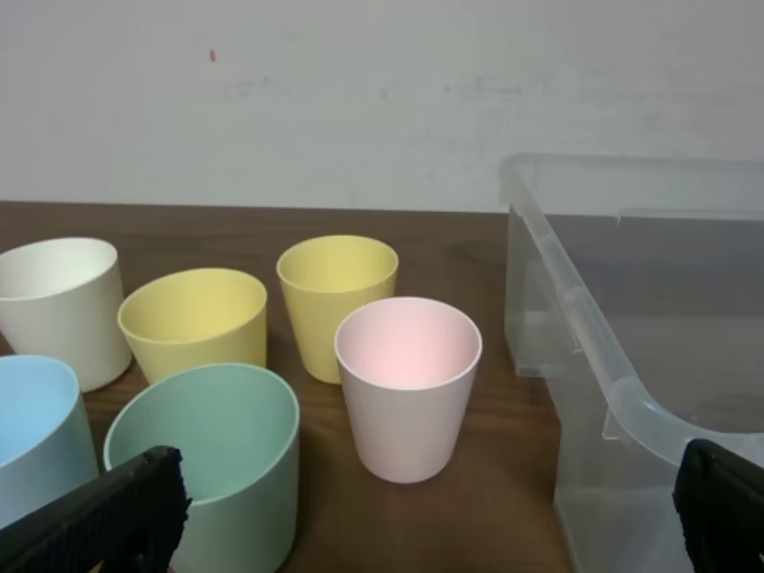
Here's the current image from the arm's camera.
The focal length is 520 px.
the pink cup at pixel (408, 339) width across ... 60 millimeters
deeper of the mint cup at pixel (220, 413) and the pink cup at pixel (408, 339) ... The pink cup
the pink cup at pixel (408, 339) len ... 101 millimeters
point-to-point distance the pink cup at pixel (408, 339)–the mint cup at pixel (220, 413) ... 109 millimeters
